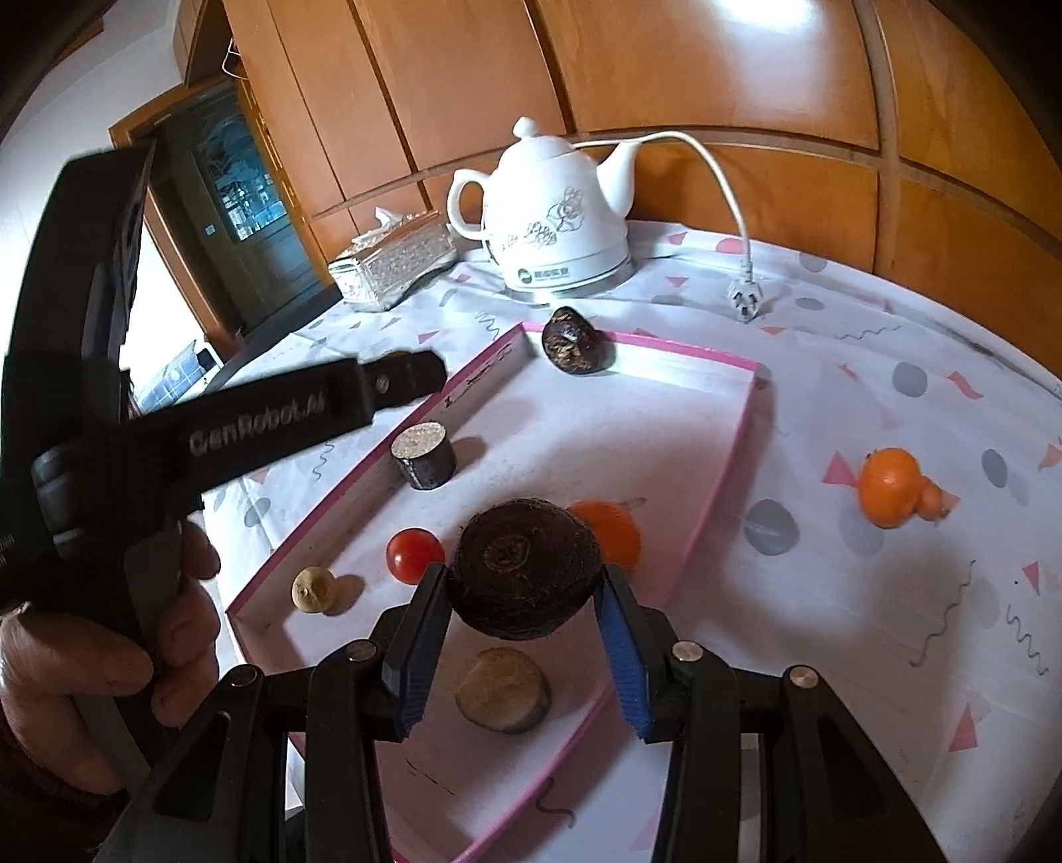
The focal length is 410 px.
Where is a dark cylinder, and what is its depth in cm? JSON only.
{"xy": [425, 455], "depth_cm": 23.0}
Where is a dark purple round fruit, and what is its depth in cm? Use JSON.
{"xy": [525, 575], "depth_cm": 10.4}
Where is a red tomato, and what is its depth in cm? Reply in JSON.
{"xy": [413, 555], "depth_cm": 18.6}
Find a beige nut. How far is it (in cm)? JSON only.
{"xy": [314, 588], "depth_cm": 18.9}
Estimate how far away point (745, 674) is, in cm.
7.0
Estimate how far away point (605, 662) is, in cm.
15.1
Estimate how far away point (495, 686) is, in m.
0.132
